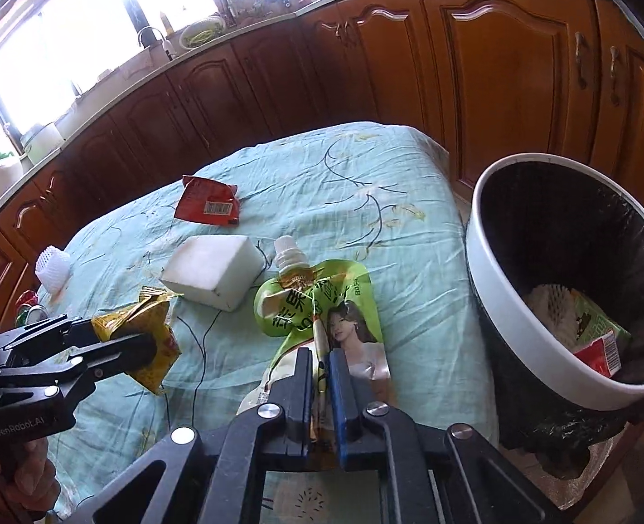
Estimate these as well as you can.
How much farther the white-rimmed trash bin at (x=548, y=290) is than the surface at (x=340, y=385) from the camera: 11.1 centimeters.
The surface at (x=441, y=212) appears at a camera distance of 20.0 centimeters.
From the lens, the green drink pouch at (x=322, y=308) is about 14.6 centimeters away.
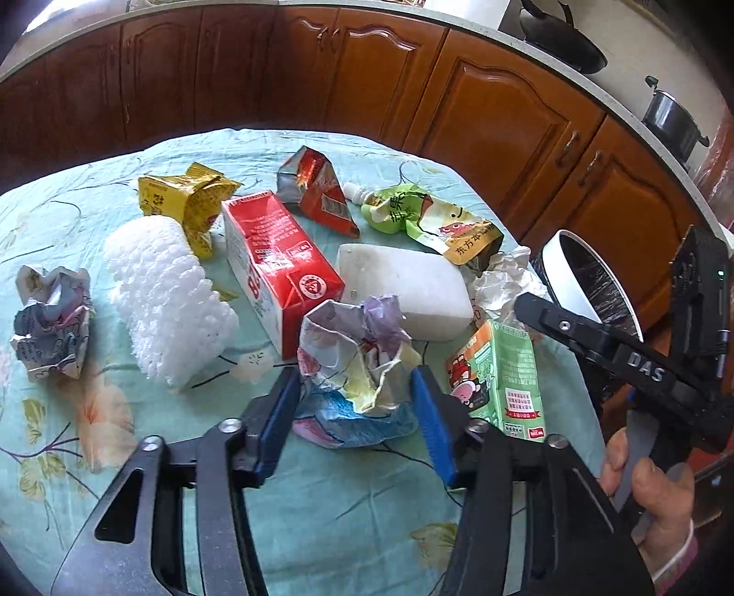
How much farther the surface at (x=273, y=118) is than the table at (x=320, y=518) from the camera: 106.2 centimeters.
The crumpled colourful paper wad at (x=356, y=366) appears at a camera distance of 10.4 centimeters.
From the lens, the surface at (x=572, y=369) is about 19.5 centimeters away.
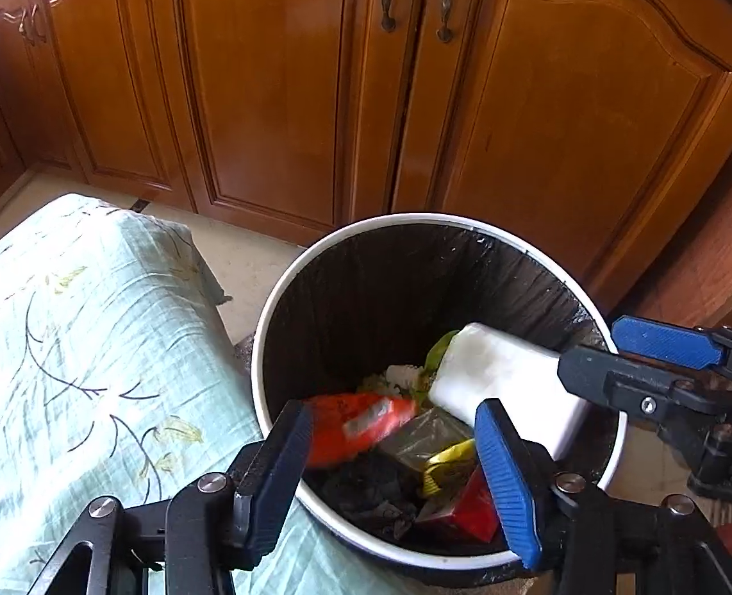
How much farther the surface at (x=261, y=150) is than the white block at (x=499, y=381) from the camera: 45.2 centimeters.
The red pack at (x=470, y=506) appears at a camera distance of 19.5 centimeters.
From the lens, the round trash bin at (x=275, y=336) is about 19.7 centimeters away.
